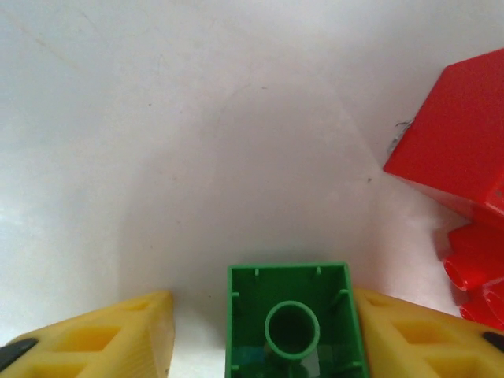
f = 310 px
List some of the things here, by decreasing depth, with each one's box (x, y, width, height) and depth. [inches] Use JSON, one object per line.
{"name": "red toy brick", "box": [460, 291, 44, 39], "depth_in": 3.4}
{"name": "red toy brick", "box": [443, 224, 61, 67], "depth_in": 3.1}
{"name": "red toy brick", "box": [384, 49, 120, 181], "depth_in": 2.5}

